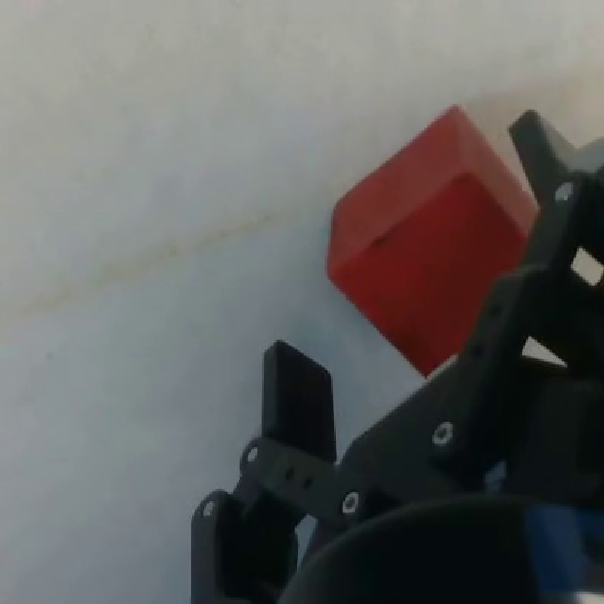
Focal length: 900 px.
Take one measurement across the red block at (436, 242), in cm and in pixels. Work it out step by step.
Real size ≈ 6.2 cm
Opposite edges: (358, 308), (515, 177)
Size in the image = sqrt((515 - 358)^2 + (308 - 177)^2) = 204 px
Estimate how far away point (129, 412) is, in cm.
34.4
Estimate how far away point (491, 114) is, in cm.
27.2
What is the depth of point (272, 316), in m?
0.316
